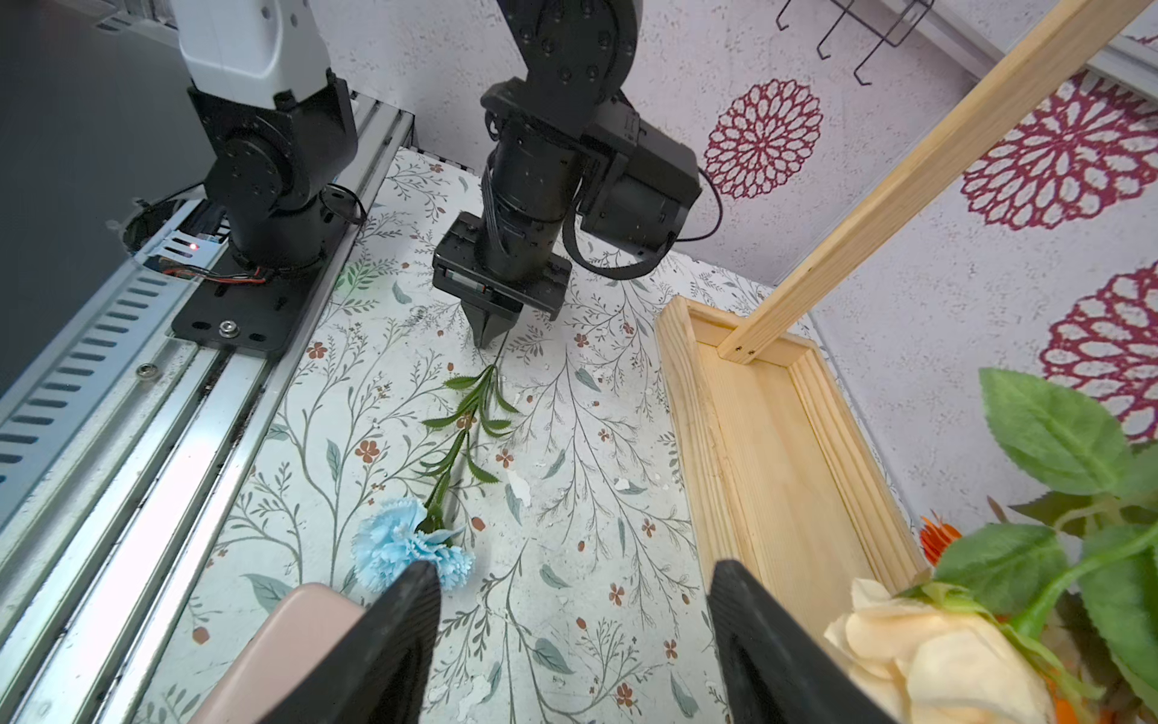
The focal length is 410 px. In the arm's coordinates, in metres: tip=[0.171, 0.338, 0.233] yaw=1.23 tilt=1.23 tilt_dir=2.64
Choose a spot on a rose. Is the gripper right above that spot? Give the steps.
Rose: pixel (938, 667)
Spot straight below the gripper: (430, 683)
Offset right in the image ≈ 0.132 m
Offset up in the image ≈ -0.007 m (measured parallel to the ground, though from here the point appears above the landing spot)
Image right, in the arm's axes = (cos(yaw), sin(yaw)) = (cos(1.23), sin(1.23)) = (0.334, 0.942)
Image up, in the arm's axes = (-sin(yaw), cos(yaw)) = (-0.942, 0.334)
Move = offset right * image right + offset up * image up = 0.132 * (0.334, 0.942) + (-0.007) * (-0.942, 0.334) = (0.051, 0.122) m
Target = tip + move = (0.171, 0.338) + (0.051, 0.122) = (0.222, 0.460) m
Length of the move = sqrt(0.051^2 + 0.122^2) = 0.132 m
Lined up (within 0.02 m)? 0.132 >= 0.02, so no
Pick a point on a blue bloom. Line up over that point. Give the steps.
Blue bloom: pixel (388, 541)
Spot straight below the gripper: (430, 683)
Offset right in the image ≈ -0.045 m
Offset up in the image ≈ 0.057 m
Image right, in the arm's axes = (cos(yaw), sin(yaw)) = (cos(1.23), sin(1.23)) = (0.334, 0.942)
Image up, in the arm's axes = (-sin(yaw), cos(yaw)) = (-0.942, 0.334)
Move = offset right * image right + offset up * image up = -0.045 * (0.334, 0.942) + 0.057 * (-0.942, 0.334) = (-0.069, -0.023) m
Target = tip + move = (0.171, 0.338) + (-0.069, -0.023) = (0.102, 0.315) m
Length of the move = sqrt((-0.069)^2 + (-0.023)^2) = 0.073 m
Lined up to begin with (within 0.02 m)? 0.073 >= 0.02, so no
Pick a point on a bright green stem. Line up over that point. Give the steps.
Bright green stem: pixel (1027, 624)
Spot straight below the gripper: (430, 683)
Offset right in the image ≈ 0.165 m
Offset up in the image ≈ 0.004 m
Image right, in the arm's axes = (cos(yaw), sin(yaw)) = (cos(1.23), sin(1.23)) = (0.334, 0.942)
Image up, in the arm's axes = (-sin(yaw), cos(yaw)) = (-0.942, 0.334)
Move = offset right * image right + offset up * image up = 0.165 * (0.334, 0.942) + 0.004 * (-0.942, 0.334) = (0.051, 0.157) m
Target = tip + move = (0.171, 0.338) + (0.051, 0.157) = (0.222, 0.495) m
Length of the move = sqrt(0.051^2 + 0.157^2) = 0.165 m
Lined up to begin with (within 0.02 m)? 0.165 >= 0.02, so no
